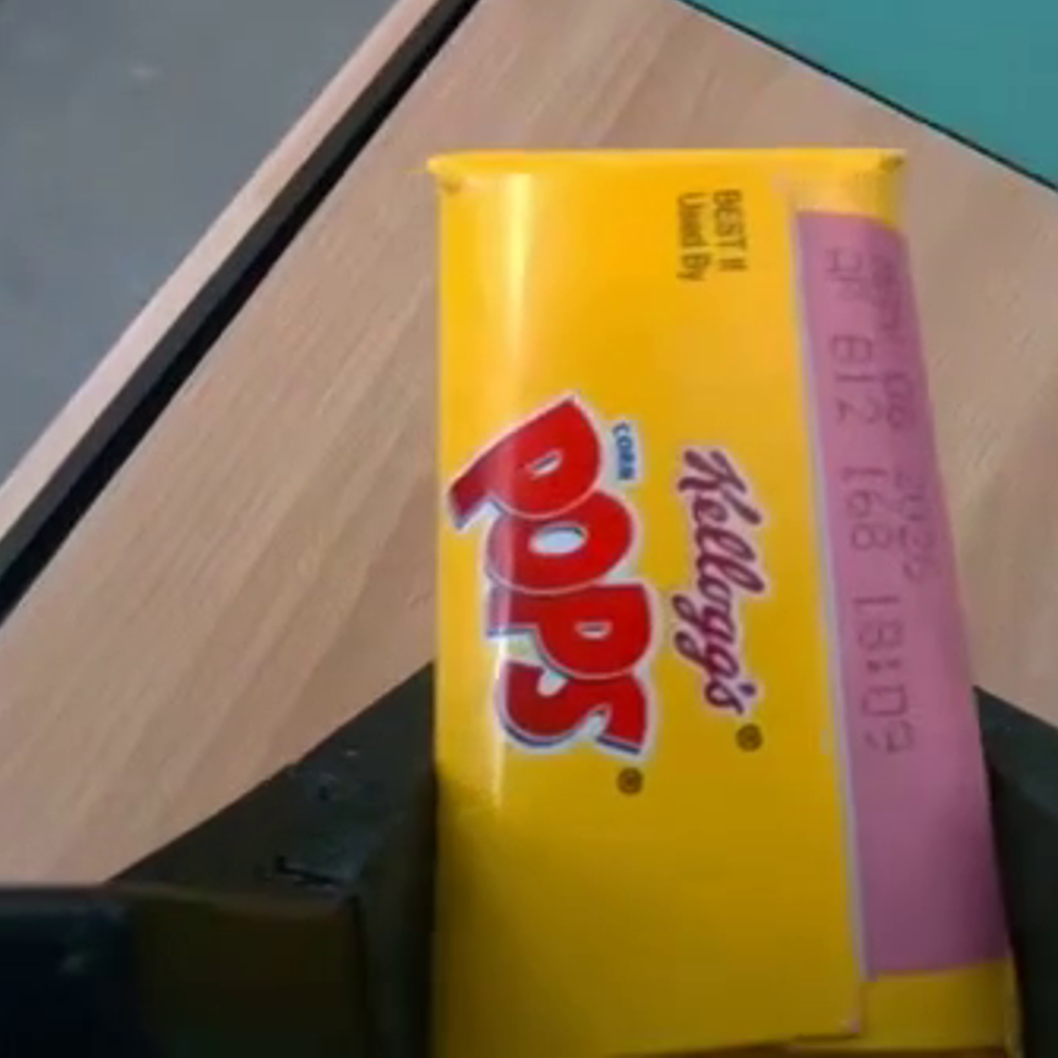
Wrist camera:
Please tell me how long the pink strip seen at (901, 633) is. No need to be exact.
=> 6 centimeters
